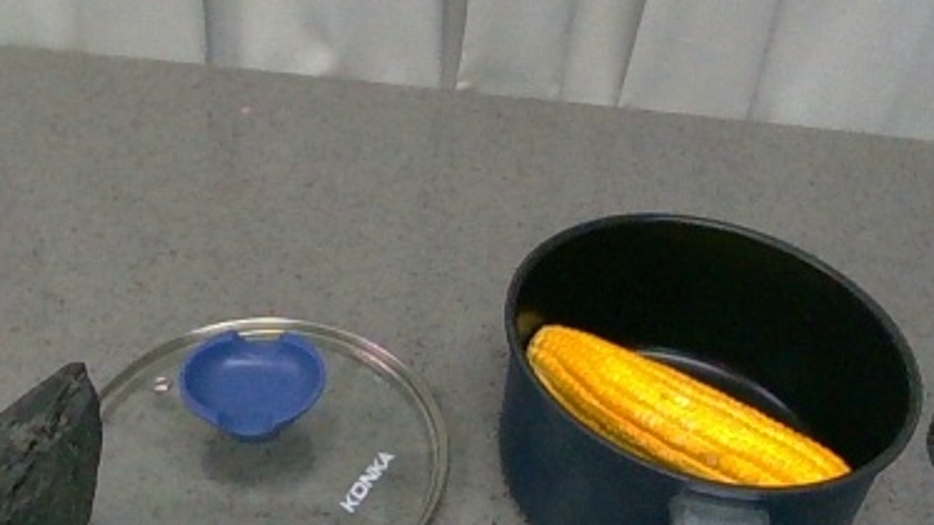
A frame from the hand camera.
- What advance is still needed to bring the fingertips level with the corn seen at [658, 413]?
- Approximately 223 millimetres
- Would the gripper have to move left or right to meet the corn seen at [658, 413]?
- Right
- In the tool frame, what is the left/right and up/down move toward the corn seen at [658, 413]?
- 85 millimetres to the right, then 196 millimetres down
